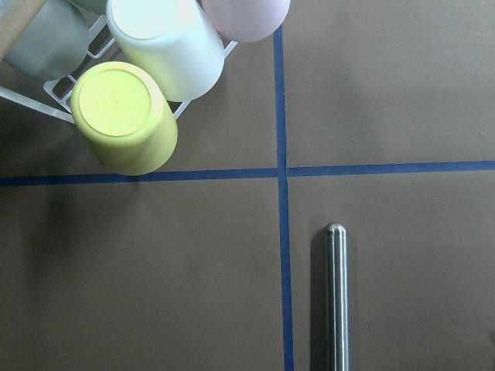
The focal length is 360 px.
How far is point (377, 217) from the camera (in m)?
0.371
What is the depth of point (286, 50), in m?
0.379
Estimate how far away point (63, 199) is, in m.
0.384
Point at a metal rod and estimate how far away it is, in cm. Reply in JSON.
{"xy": [337, 278], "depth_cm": 35.6}
